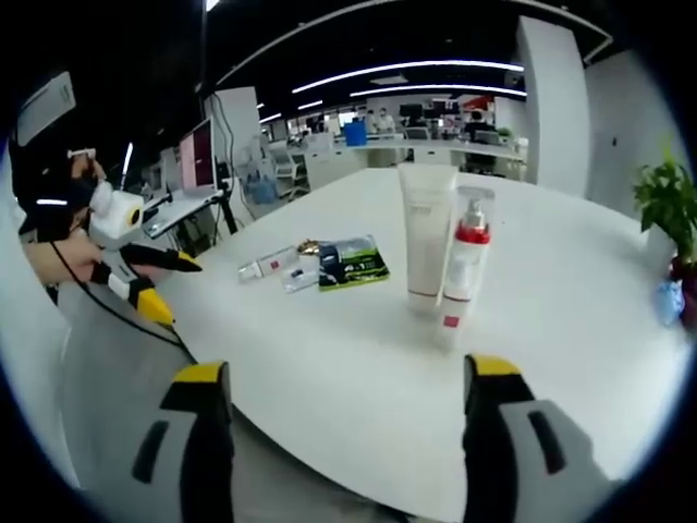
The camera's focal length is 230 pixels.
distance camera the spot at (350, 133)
269.4 cm
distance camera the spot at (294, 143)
333.6 cm
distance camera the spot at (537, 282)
28.2 cm
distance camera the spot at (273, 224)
64.0 cm
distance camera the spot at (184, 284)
43.1 cm
